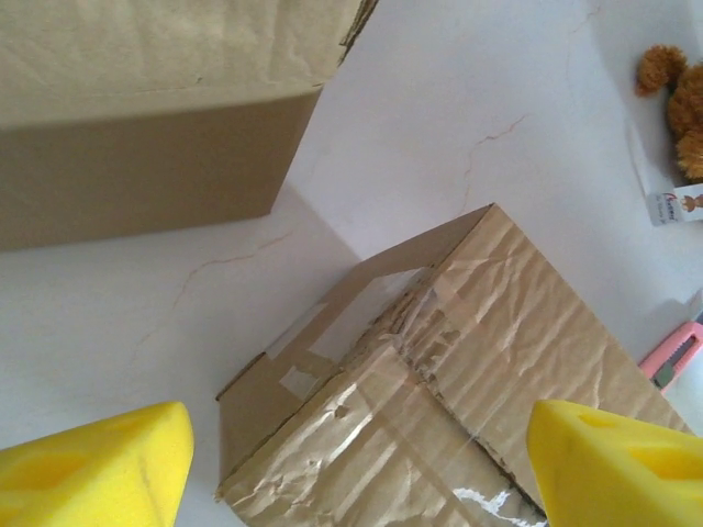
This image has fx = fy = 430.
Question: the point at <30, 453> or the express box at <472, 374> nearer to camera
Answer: The point at <30, 453>

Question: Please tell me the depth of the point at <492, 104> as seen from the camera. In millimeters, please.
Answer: 367 mm

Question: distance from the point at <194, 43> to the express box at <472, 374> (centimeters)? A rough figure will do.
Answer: 13 cm

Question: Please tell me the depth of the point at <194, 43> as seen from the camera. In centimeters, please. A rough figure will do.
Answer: 11 cm

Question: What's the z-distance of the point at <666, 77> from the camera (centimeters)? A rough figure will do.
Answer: 42 cm

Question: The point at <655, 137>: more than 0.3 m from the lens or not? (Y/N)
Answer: Y

